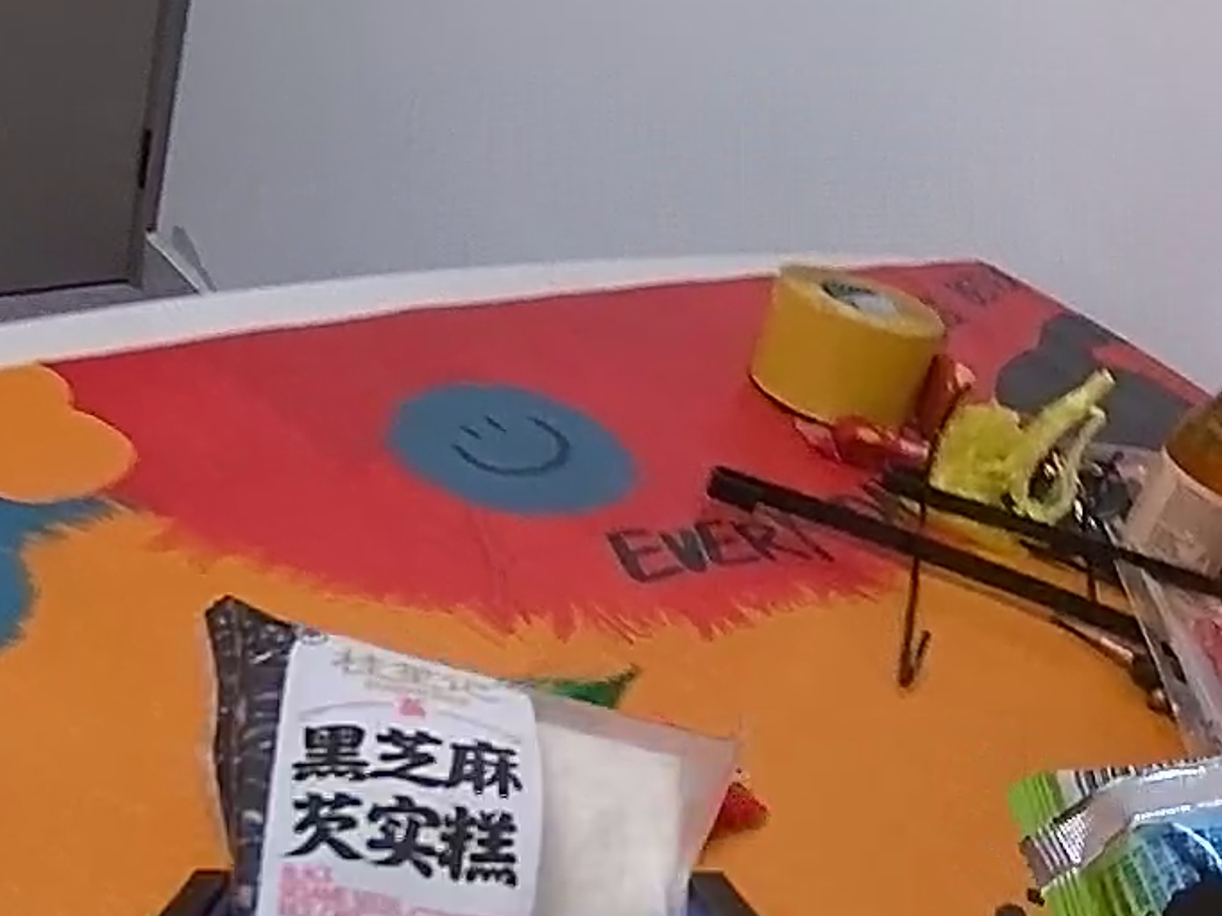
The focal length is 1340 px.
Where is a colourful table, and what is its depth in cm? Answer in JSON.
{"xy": [480, 501], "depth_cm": 46.1}
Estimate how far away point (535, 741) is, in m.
0.151
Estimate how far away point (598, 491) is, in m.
0.484
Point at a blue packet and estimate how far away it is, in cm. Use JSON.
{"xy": [1187, 841], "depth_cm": 20.5}
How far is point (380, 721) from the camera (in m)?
0.147
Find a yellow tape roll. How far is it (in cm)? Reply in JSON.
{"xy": [847, 340], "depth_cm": 55.6}
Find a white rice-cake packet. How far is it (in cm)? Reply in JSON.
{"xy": [462, 859], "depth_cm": 13.9}
